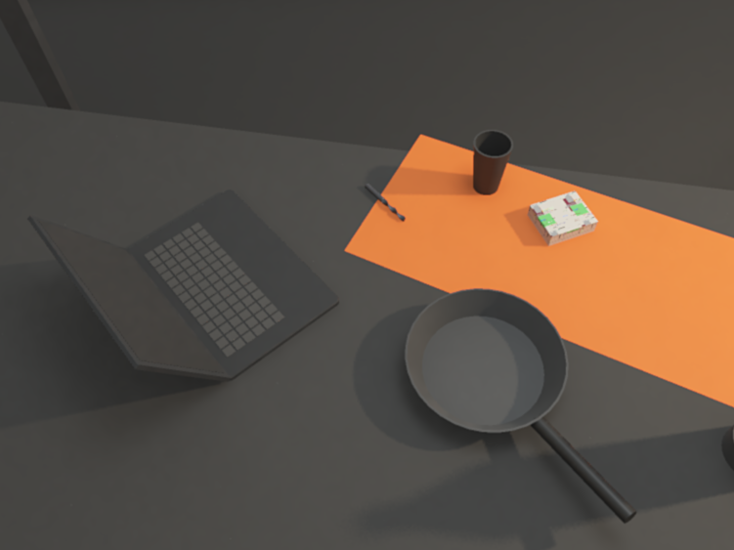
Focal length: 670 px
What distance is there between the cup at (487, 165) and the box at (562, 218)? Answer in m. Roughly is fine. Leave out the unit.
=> 0.16
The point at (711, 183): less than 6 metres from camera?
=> yes
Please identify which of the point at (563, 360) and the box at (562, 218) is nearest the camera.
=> point at (563, 360)
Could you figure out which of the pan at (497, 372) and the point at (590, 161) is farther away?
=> point at (590, 161)
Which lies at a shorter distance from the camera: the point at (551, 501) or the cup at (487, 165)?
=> point at (551, 501)
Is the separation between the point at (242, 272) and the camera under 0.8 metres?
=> no
